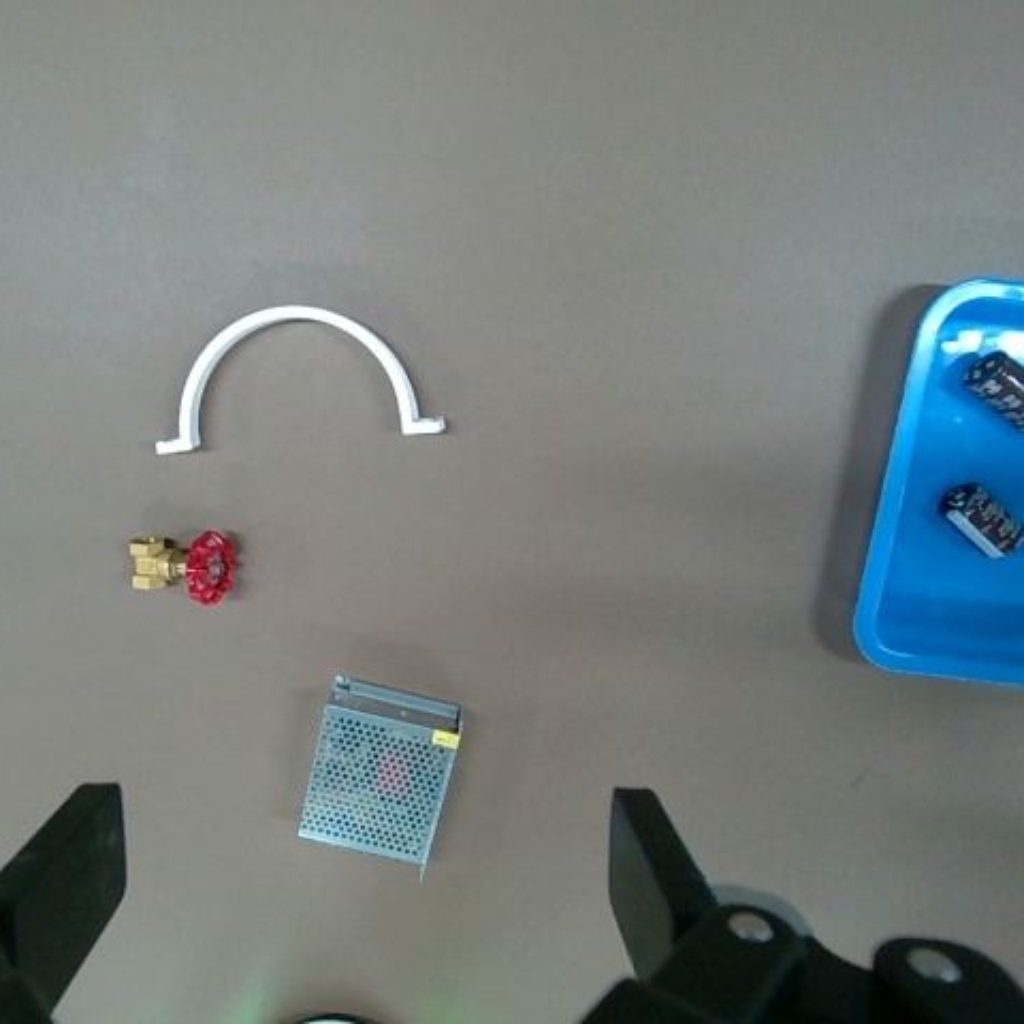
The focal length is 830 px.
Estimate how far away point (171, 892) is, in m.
0.665
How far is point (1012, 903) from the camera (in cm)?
62.9
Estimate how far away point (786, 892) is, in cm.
63.7
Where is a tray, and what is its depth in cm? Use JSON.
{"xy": [922, 619], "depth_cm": 58.6}
